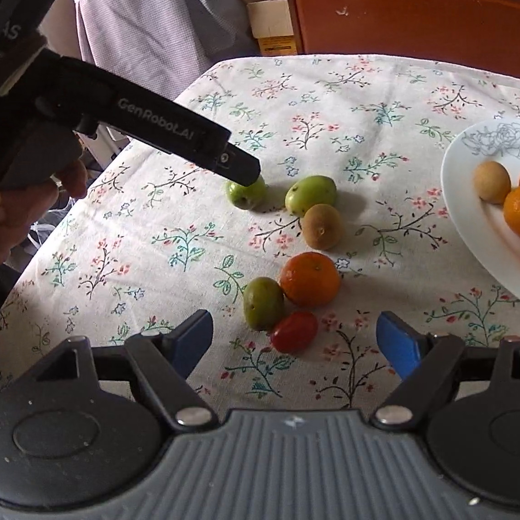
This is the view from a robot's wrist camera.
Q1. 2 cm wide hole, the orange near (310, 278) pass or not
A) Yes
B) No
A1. B) No

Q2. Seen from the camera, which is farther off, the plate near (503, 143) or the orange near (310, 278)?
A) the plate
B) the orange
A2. A) the plate

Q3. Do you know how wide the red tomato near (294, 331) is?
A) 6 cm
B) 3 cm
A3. B) 3 cm

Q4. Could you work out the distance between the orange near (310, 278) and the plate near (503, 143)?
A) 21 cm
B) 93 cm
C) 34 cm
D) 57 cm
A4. A) 21 cm

